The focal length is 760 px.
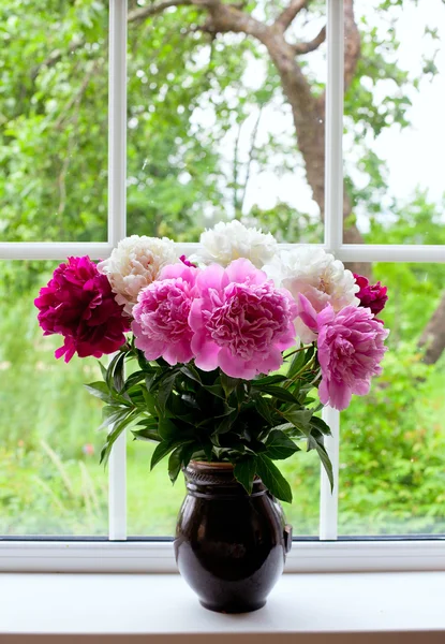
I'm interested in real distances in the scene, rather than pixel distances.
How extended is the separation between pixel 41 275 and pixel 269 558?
0.85m

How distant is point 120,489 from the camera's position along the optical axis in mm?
1546

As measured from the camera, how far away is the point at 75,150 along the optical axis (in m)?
1.73

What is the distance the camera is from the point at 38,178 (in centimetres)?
175

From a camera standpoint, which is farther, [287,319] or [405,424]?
[405,424]

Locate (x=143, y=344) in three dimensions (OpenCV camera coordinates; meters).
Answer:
(-0.12, 0.03, 1.11)

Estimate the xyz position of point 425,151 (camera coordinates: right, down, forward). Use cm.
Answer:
(46, -38, 171)

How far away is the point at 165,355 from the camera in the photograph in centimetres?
111

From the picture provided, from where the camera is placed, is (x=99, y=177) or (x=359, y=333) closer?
(x=359, y=333)

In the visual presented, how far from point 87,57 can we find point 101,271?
0.77m

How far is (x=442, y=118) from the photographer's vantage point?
1704mm

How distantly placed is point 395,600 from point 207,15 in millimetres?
1286

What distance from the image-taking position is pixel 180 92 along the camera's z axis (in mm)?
1727

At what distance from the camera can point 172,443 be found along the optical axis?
47.4 inches

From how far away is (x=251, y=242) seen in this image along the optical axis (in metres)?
1.17

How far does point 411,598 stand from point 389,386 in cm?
51

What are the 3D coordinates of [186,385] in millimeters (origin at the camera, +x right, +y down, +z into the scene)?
(-60, 105, 1248)

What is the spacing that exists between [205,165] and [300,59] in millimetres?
315

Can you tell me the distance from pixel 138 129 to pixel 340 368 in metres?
0.89

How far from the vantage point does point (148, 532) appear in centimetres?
165

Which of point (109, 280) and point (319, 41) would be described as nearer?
point (109, 280)
